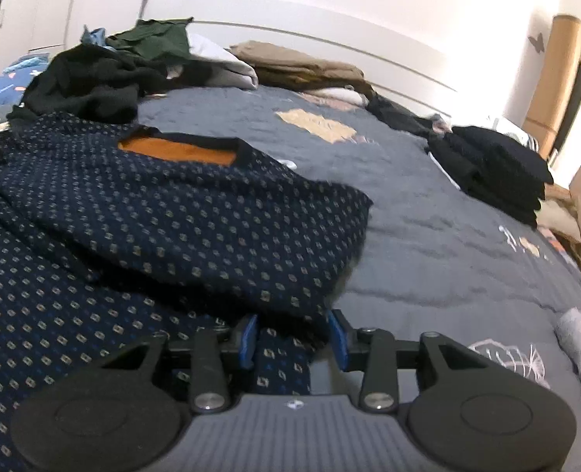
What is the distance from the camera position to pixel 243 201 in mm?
228

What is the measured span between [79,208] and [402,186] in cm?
42.6

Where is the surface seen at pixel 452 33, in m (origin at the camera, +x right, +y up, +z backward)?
(0.926, 1.184, -1.168)

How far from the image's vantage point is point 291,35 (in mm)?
1274

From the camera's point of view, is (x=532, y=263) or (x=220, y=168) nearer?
(x=220, y=168)

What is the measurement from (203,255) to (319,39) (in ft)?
5.062

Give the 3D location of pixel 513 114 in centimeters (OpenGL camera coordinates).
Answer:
(143.2, 80.5, -133.1)

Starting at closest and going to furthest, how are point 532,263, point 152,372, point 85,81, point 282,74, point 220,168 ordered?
1. point 152,372
2. point 220,168
3. point 532,263
4. point 85,81
5. point 282,74

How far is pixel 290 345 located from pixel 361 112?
3.676 ft

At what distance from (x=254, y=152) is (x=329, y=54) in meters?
1.317

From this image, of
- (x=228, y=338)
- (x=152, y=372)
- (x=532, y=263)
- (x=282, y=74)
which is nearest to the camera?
(x=152, y=372)

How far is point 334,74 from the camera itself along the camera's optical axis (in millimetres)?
1158

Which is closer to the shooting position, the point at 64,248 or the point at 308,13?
the point at 64,248

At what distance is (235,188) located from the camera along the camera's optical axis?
0.233 m

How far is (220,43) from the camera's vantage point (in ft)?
4.303

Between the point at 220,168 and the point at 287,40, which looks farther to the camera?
the point at 287,40

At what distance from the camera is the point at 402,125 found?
3.302 feet

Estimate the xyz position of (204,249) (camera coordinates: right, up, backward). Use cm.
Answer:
(-5.3, -0.8, -17.4)

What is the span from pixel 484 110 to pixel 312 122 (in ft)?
4.618

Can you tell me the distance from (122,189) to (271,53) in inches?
46.46

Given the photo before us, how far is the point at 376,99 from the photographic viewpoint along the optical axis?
1.217 meters

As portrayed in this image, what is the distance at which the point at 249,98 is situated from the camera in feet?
2.572

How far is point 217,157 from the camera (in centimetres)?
33.2
